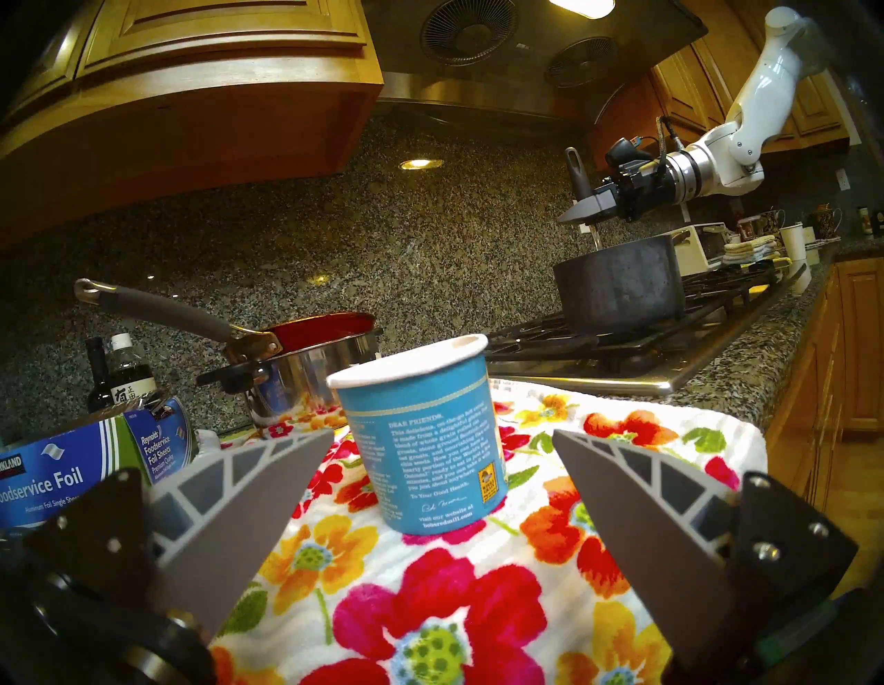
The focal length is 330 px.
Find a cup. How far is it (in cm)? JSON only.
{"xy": [419, 407], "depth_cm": 14.2}
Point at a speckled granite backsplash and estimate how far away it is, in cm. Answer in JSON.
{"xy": [449, 250], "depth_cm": 81.6}
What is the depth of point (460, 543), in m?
0.141
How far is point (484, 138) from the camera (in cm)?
88.7
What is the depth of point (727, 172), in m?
0.403
